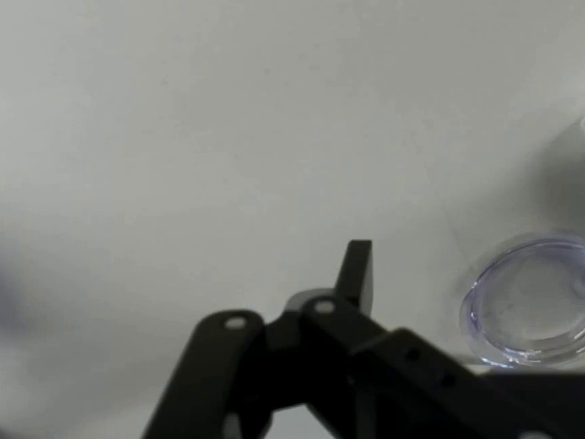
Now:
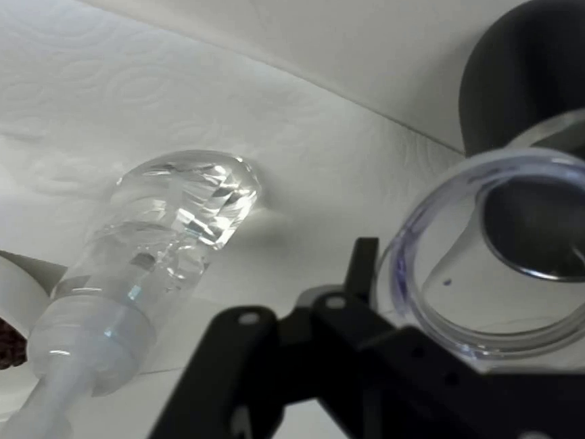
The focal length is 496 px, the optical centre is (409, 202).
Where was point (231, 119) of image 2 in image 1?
hidden
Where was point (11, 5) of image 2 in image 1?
hidden
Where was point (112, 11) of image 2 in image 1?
hidden
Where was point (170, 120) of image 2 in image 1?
hidden
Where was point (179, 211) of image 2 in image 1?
out of view
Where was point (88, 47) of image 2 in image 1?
hidden
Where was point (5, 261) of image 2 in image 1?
out of view
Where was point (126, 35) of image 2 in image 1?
hidden
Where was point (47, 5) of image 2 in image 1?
hidden
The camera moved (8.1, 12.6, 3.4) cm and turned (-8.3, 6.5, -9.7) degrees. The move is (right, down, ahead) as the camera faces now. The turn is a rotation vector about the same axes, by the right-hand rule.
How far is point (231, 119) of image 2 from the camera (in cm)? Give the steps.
In image 1: hidden, so can't triangulate
Estimated depth ≈ 27.3 cm
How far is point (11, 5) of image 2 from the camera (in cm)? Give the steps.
In image 1: hidden, so can't triangulate
Estimated depth ≈ 22.7 cm
